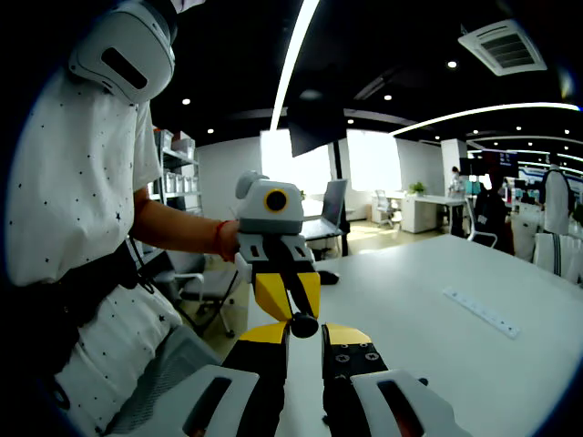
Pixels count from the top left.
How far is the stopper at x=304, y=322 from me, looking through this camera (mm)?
I'd estimate 122 millimetres.
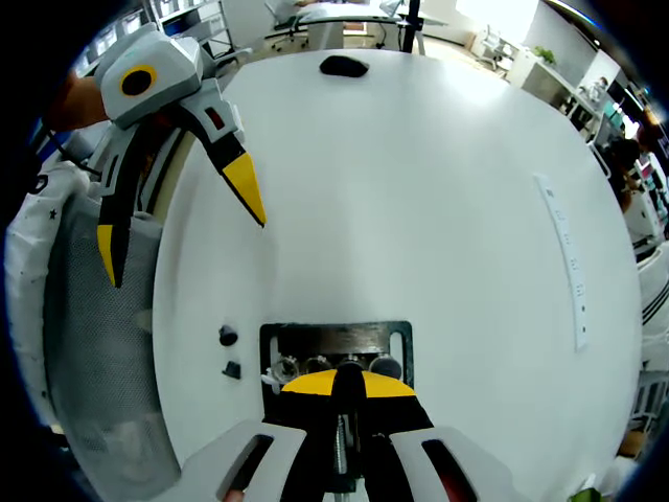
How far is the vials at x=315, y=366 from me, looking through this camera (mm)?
I'd estimate 141 millimetres.
